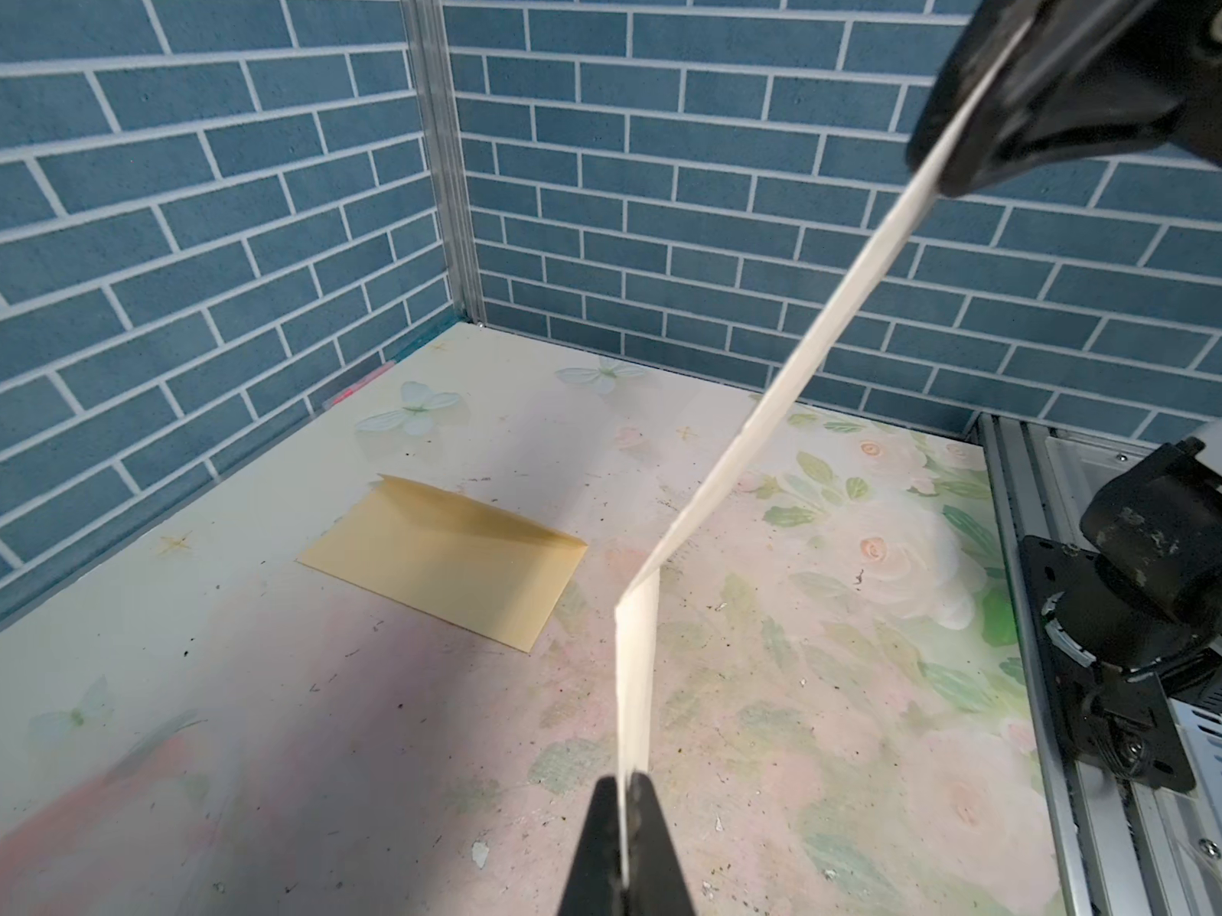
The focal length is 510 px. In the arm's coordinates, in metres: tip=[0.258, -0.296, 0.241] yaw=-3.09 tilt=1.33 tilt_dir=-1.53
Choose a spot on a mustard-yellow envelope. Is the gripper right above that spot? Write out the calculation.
Mustard-yellow envelope: at (444, 563)
Spot straight below the gripper: (614, 798)
Gap right in the image: about -0.138 m
Gap up in the image: about 0.265 m
Image right, in the arm's axes = (cos(yaw), sin(yaw)) = (cos(-3.09), sin(-3.09)) = (-0.999, -0.052)
Image up, in the arm's axes = (-sin(yaw), cos(yaw)) = (0.052, -0.999)
Move = gap right * image right + gap up * image up = -0.138 * (-0.999, -0.052) + 0.265 * (0.052, -0.999) = (0.152, -0.258) m
Goal = tip + move = (0.258, -0.296) + (0.152, -0.258) = (0.410, -0.554) m
Distance to move = sqrt(0.152^2 + (-0.258)^2) = 0.299 m
Lined up (within 0.02 m)? 0.299 >= 0.02, so no
